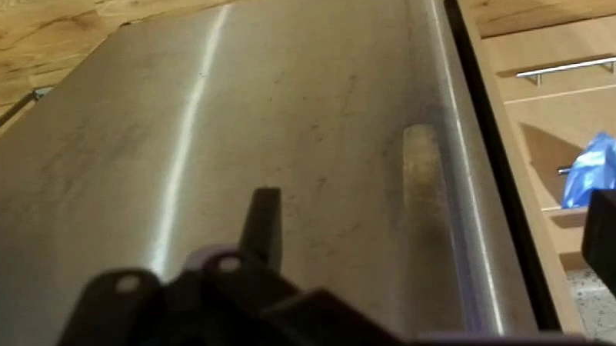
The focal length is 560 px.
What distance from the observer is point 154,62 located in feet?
3.409

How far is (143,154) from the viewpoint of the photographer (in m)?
0.730

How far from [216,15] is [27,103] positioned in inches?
25.82

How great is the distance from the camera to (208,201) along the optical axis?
23.20 inches

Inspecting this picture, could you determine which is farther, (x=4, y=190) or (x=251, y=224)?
(x=4, y=190)

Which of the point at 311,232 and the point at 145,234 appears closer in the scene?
the point at 311,232

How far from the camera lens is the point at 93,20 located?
142.1 centimetres

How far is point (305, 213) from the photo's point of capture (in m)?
0.519

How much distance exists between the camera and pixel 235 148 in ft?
2.187

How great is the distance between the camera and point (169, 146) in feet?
2.381

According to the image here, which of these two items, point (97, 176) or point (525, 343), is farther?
point (97, 176)

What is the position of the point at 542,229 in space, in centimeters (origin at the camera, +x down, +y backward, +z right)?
(5.8, -57.7, 24.1)

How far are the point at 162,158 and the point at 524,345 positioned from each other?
2.135 feet

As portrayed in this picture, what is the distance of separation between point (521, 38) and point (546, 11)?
12.9 centimetres

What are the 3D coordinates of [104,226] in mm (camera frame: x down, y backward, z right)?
(57, -614, -217)

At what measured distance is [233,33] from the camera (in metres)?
1.049

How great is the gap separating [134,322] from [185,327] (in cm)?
1.7

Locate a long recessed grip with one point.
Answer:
(422, 177)
